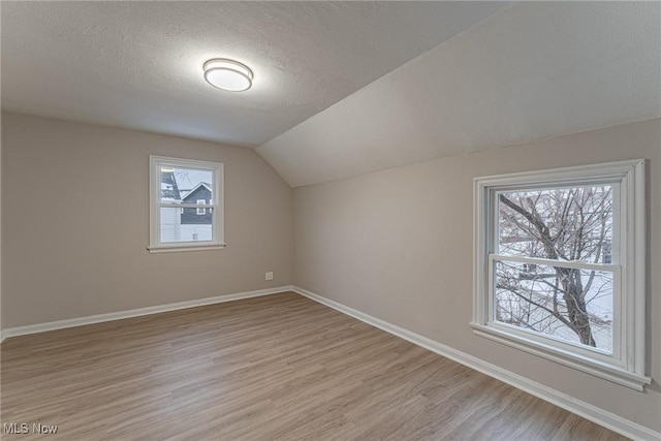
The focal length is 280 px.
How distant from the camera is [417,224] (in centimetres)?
288

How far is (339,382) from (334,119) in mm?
2467

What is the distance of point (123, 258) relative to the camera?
3568 millimetres

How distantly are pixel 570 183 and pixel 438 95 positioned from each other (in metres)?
1.13

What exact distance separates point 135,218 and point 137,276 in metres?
0.76

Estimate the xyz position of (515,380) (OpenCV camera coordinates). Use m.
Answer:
(1.44, 1.24, 2.15)

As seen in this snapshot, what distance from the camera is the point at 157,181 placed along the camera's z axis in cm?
380

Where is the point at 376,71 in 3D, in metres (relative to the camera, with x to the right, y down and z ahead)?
(0.35, -1.13, 2.10)

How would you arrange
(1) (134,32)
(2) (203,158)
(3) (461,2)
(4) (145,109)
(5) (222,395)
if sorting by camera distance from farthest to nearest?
1. (2) (203,158)
2. (4) (145,109)
3. (5) (222,395)
4. (1) (134,32)
5. (3) (461,2)

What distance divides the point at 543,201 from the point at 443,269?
0.98 metres

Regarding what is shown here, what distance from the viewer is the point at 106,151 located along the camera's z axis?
11.4 ft

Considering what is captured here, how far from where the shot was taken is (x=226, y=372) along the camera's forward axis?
234 centimetres

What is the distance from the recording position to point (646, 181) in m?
1.62

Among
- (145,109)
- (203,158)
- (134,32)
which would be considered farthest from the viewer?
(203,158)

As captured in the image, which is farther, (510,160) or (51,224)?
(51,224)

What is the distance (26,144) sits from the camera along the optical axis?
3.06 meters

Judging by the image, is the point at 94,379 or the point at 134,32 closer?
the point at 134,32

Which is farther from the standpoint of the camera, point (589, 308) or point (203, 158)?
point (203, 158)

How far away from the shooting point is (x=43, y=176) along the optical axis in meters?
3.15

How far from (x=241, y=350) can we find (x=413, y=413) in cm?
168

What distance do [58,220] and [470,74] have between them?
4.43 m

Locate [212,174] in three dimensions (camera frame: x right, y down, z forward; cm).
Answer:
(-181, -71, 425)

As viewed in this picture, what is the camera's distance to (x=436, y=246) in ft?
8.93
